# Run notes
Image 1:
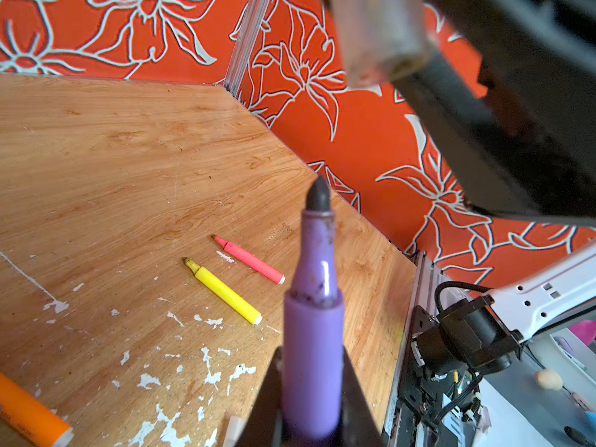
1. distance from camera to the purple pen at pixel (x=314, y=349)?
The camera is 0.057m from the purple pen at pixel (x=314, y=349).
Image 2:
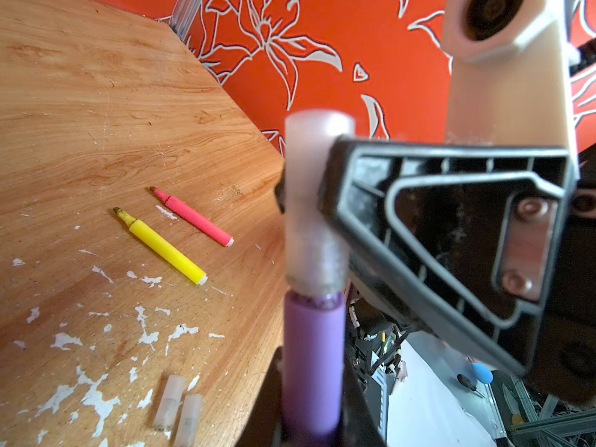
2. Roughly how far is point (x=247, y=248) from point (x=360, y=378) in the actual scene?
0.258m
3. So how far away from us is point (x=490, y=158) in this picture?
0.065m, roughly.
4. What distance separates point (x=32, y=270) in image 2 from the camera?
It's roughly 0.217m from the lens.
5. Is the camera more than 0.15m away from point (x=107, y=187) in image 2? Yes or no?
yes
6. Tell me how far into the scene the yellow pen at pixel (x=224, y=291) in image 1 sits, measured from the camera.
It's 0.324m away.
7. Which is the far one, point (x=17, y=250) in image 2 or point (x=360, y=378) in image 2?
My answer is point (x=360, y=378) in image 2.
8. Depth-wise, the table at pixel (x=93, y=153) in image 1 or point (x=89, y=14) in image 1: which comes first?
Looks like the table at pixel (x=93, y=153) in image 1.
